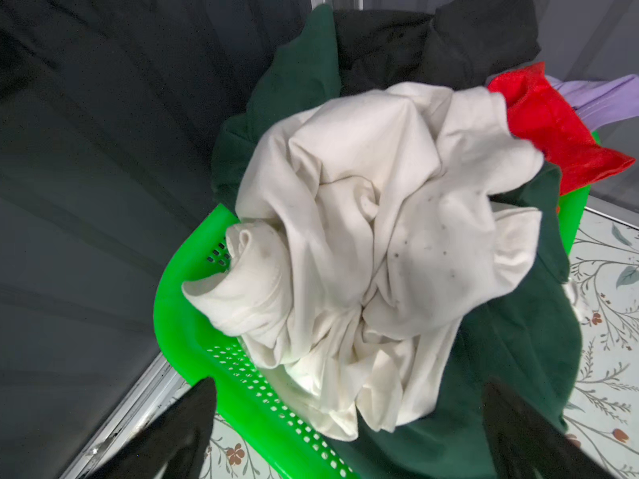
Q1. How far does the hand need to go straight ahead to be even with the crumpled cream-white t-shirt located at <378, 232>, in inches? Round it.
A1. 4

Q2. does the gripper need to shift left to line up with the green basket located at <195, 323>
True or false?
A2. true

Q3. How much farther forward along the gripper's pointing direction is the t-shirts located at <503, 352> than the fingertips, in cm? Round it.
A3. 4

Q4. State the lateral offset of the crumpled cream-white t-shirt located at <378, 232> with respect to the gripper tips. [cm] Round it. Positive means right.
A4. 2

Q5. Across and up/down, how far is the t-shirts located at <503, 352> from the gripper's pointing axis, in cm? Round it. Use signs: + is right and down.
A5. 9, 3

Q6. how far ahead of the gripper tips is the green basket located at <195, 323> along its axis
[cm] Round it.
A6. 10

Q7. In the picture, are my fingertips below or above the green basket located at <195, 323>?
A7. below

